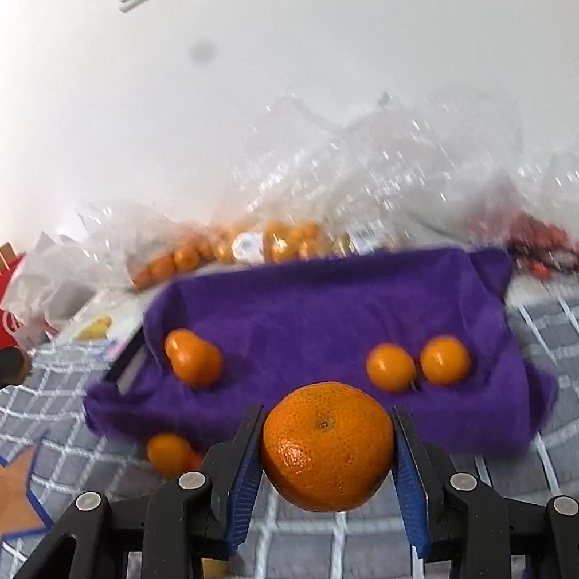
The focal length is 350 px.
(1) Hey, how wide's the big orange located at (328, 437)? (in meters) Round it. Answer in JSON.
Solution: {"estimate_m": 0.04}
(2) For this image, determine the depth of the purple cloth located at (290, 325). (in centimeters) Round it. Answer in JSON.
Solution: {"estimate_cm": 33}
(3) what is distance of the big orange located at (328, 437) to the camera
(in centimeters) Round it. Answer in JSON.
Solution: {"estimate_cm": 9}
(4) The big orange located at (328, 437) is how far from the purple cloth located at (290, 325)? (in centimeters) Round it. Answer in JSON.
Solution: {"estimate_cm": 24}
